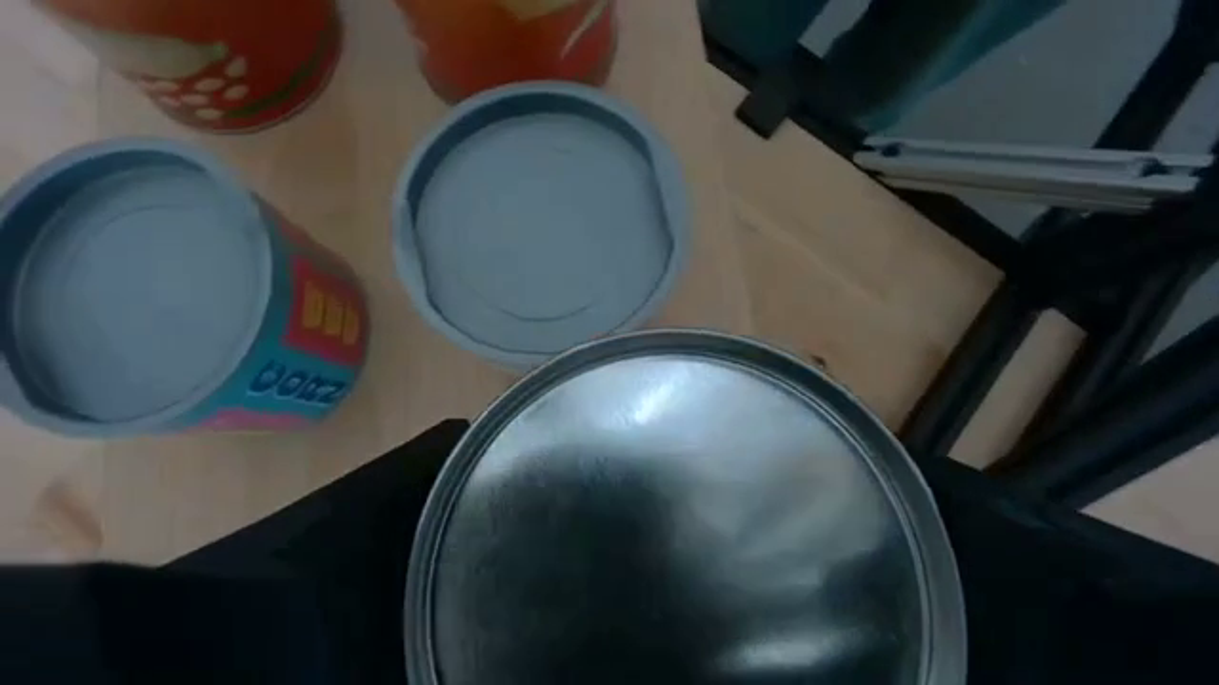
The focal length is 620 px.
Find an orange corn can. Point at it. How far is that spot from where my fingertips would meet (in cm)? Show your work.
Where the fingertips would meet: at (670, 456), depth ≈ 11.0 cm
Orange corn can: at (492, 44), depth ≈ 17.1 cm
Forward = object depth - fingertip depth = 17.1 - 11.0 = 6.1 cm
Right of the fingertips ≈ -4.4 cm
Down from the fingertips ≈ -10.4 cm
Total distance = √(forward² + right² + down²) = √(6.1² + (-4.4)² + (-10.4)²) = 12.8 cm
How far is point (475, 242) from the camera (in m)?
0.141
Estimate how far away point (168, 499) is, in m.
0.184
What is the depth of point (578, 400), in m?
0.089
